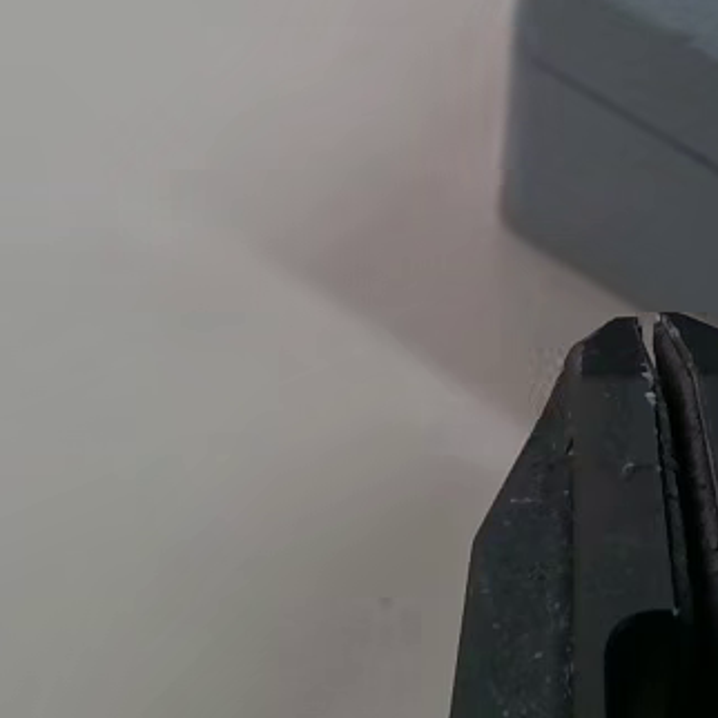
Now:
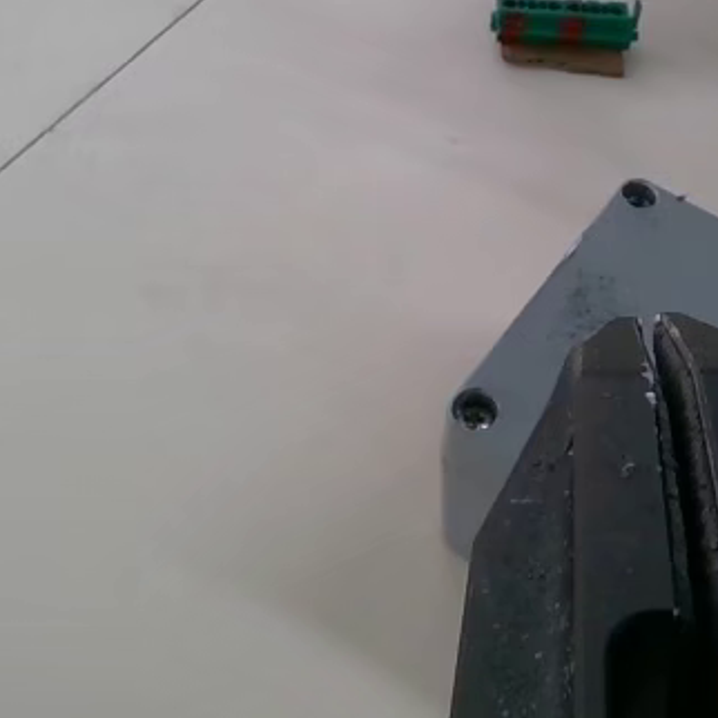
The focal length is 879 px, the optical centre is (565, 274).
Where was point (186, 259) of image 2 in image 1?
out of view
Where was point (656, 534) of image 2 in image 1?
on the gripper
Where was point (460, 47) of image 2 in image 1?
out of view
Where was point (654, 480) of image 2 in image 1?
on the gripper
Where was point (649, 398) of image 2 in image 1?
on the gripper
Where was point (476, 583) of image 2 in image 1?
on the gripper
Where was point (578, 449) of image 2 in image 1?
on the gripper
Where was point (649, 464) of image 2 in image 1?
on the gripper
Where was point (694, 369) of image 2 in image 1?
on the gripper
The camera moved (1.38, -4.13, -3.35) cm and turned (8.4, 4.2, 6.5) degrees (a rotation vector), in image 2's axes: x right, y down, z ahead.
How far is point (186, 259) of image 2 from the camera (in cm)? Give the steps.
In image 1: out of view, so can't triangulate
Depth by eye ≈ 23.7 cm
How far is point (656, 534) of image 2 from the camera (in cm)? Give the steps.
In image 1: it moves with the camera, so can't triangulate
Depth by eye ≈ 6.2 cm
